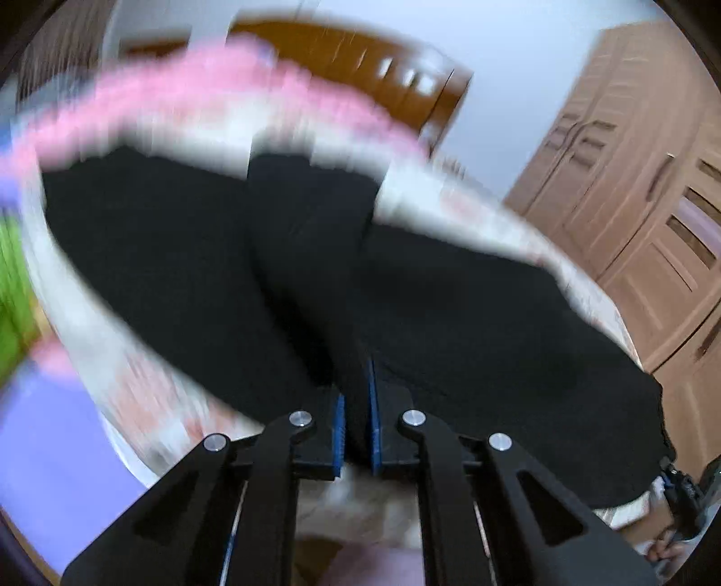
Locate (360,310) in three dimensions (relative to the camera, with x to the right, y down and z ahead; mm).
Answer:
(1, 8, 163)

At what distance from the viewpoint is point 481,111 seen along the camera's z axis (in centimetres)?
135.4

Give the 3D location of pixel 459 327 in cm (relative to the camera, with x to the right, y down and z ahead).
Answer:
(7.0, 2.2, 18.4)

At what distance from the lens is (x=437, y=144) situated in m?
1.58

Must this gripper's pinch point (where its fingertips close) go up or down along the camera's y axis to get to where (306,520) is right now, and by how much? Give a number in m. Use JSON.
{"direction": "down", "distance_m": 0.065}

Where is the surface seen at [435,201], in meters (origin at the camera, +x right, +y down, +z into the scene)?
(0.111, -0.138, 0.379)

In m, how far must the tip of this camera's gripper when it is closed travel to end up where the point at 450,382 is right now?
0.06

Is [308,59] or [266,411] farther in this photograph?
[308,59]

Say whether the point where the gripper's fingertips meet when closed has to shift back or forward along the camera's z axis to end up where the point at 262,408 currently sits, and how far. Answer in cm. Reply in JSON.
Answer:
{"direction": "back", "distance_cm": 2.0}

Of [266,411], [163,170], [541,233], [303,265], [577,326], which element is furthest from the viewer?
[541,233]

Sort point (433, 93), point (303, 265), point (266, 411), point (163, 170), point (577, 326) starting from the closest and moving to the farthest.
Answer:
1. point (266, 411)
2. point (303, 265)
3. point (163, 170)
4. point (577, 326)
5. point (433, 93)

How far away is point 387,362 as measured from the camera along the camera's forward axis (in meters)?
0.14

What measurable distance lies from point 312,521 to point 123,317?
0.444 feet

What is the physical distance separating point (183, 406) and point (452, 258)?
9.25 inches

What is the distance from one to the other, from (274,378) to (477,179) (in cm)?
195.5

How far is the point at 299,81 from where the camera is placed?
3.498 ft

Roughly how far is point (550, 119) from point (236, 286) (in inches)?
80.17

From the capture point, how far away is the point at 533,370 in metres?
0.19

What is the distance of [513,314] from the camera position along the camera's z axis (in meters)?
0.22

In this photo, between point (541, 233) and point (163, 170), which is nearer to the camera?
point (163, 170)

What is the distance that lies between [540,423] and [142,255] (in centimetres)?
29.1

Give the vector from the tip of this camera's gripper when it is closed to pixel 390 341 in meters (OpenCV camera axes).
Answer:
(0.018, -0.010, 0.025)

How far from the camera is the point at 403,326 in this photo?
0.17 metres

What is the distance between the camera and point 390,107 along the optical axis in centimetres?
135.8

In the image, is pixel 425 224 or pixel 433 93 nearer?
pixel 425 224

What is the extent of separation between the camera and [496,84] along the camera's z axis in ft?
3.93

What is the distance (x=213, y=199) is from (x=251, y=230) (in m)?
0.06
